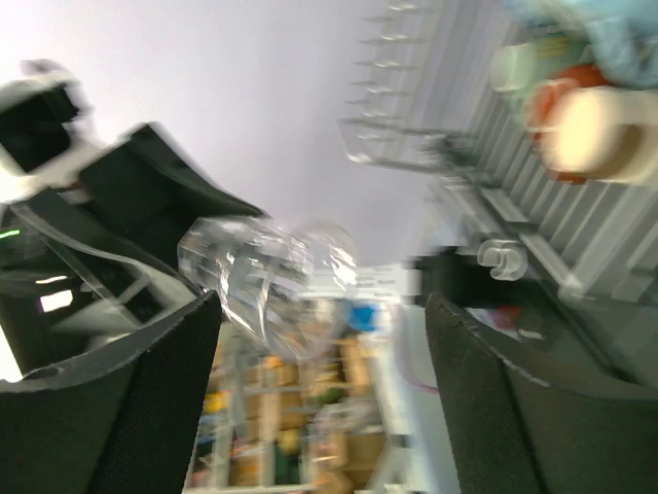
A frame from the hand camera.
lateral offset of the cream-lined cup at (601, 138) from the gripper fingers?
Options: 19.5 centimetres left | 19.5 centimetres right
19.5 centimetres right
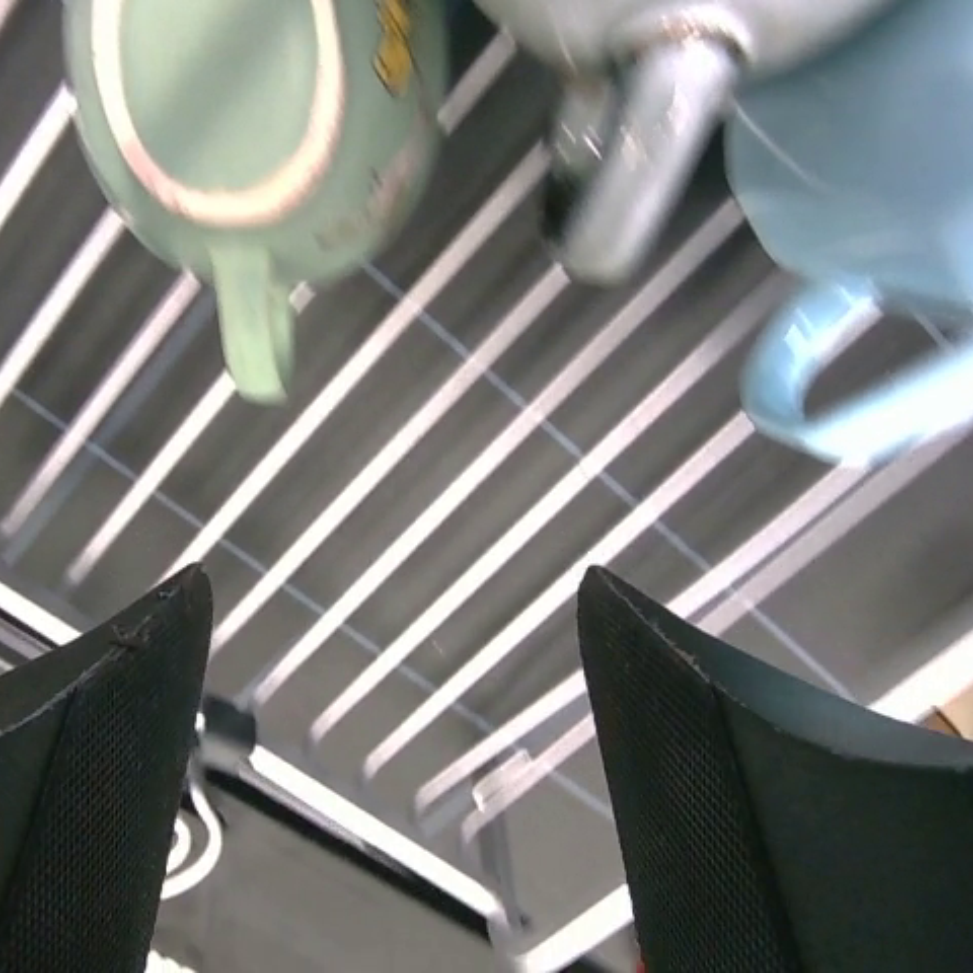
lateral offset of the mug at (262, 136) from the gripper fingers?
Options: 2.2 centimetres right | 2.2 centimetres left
2.2 centimetres left
